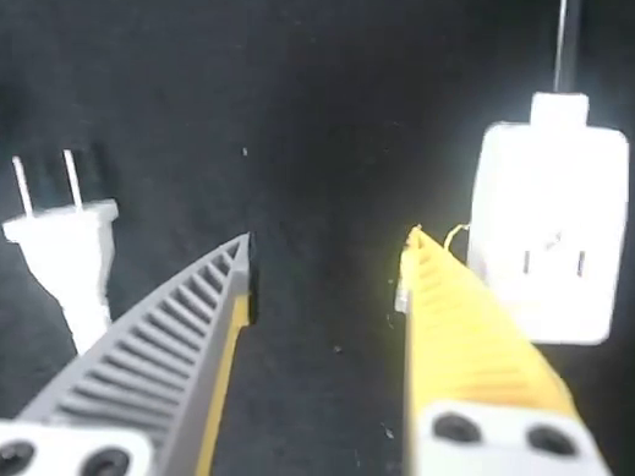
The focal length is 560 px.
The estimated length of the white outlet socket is 2.2 inches.
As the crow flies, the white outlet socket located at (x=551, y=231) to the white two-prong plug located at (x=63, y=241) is 4.5 inches.
